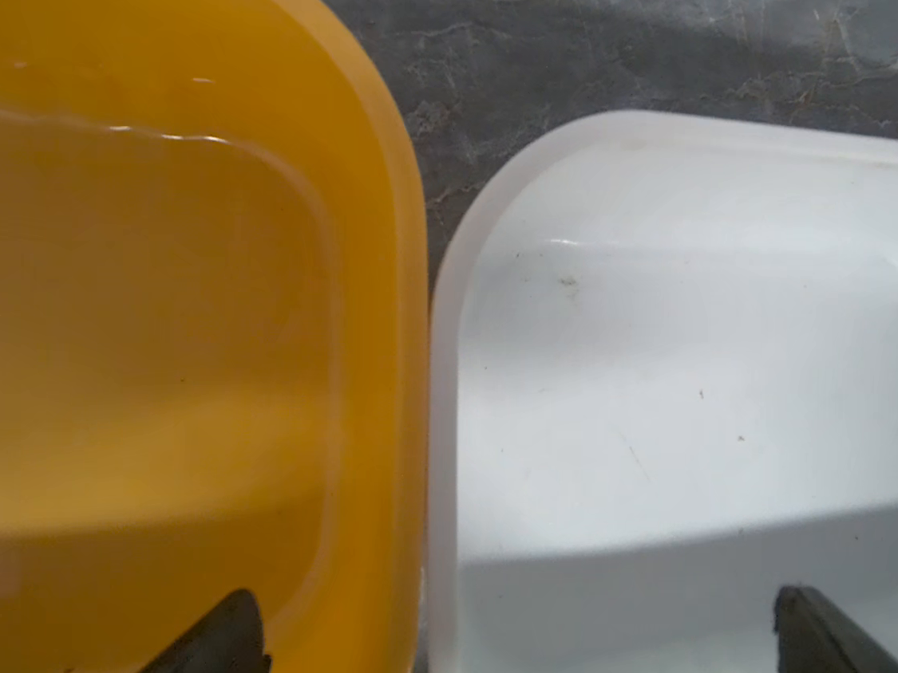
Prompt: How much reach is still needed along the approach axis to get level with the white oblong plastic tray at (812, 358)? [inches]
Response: 4.6in forward.

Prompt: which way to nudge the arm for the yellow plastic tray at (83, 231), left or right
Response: That's left.

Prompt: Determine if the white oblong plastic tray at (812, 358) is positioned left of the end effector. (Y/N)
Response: N

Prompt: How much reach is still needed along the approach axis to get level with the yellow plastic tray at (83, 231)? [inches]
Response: Around 2.7in forward.

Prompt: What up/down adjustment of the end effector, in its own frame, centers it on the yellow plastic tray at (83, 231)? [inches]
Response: It's 1.8in up.

